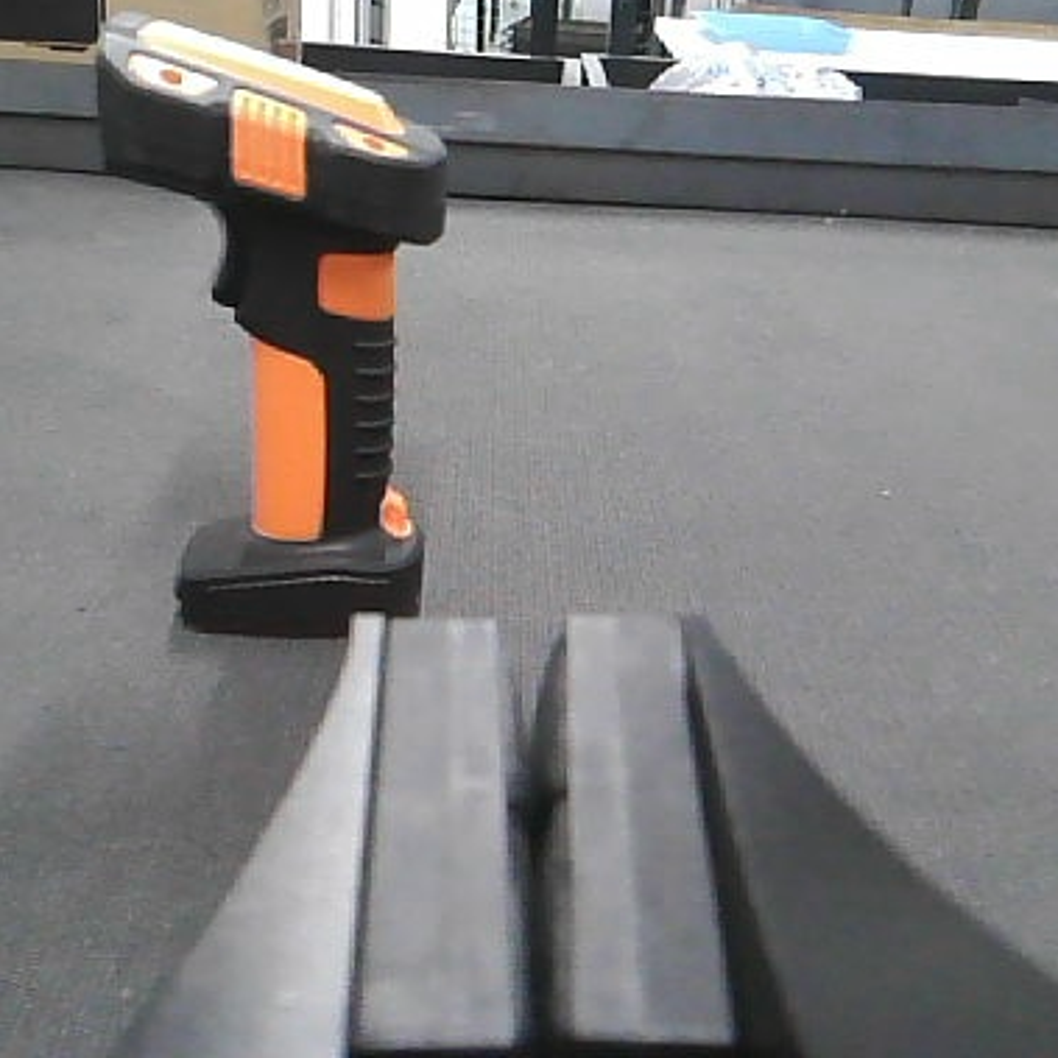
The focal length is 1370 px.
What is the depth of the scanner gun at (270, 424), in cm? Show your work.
Physical size ≈ 17.7 cm
Opposite edges: (270, 54), (270, 629)
Size in pixels = 629 - 54 = 575 px
Distance = focal length × physical size / size in pixels = 1370 × 17.7 / 575 = 42.2 cm
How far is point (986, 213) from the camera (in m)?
1.003
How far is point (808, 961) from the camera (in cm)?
7.4
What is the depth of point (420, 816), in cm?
8.9
